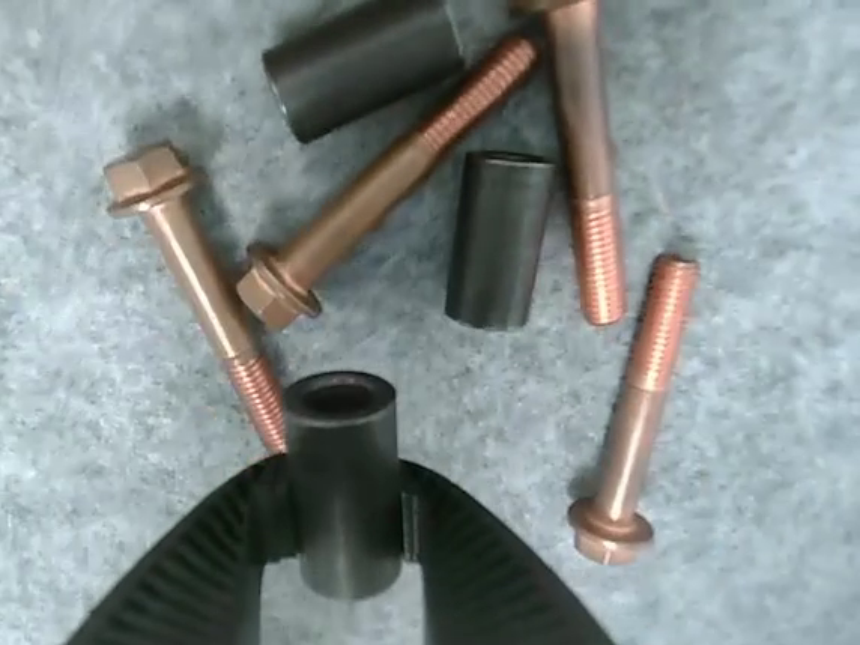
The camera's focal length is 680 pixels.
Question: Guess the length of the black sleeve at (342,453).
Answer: Maybe 0.039 m.

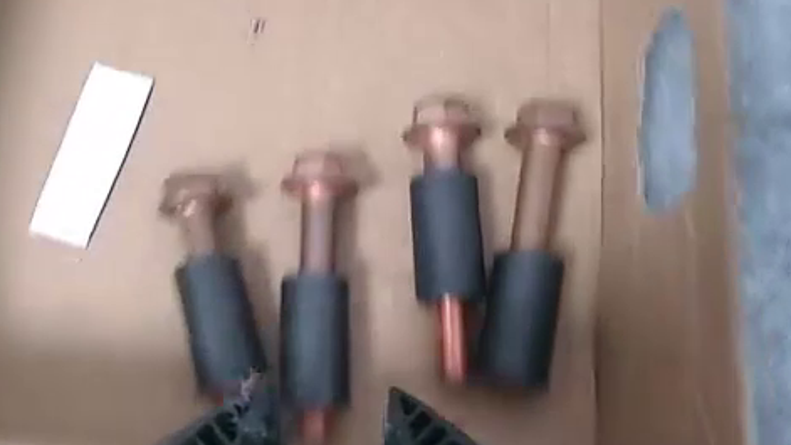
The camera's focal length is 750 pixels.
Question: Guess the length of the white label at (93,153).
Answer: Maybe 0.053 m.

